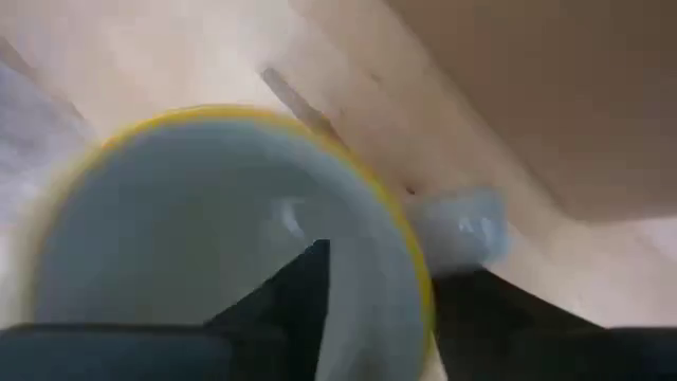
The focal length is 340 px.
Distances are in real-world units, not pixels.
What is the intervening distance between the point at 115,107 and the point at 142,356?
20.2 centimetres

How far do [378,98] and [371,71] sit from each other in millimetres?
17

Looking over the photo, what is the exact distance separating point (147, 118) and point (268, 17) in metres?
0.090

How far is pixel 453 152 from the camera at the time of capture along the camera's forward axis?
18.1cm

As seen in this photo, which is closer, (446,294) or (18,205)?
(446,294)

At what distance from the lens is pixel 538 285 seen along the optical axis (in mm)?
168

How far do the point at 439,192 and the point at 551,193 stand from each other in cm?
5.7

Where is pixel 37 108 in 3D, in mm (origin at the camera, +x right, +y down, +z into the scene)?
(-173, -48, 195)

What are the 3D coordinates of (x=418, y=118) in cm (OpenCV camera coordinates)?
(4.3, -4.0, 18.5)

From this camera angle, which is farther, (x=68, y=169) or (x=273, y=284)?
(x=68, y=169)

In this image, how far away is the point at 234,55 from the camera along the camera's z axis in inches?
7.74

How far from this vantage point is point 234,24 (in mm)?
200

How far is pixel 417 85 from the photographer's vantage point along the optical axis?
0.188 metres

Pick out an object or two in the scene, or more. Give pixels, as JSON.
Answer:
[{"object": "pale handle", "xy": [459, 229]}]

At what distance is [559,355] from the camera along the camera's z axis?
47mm

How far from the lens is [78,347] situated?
0.112 feet

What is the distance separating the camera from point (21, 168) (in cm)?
18.9
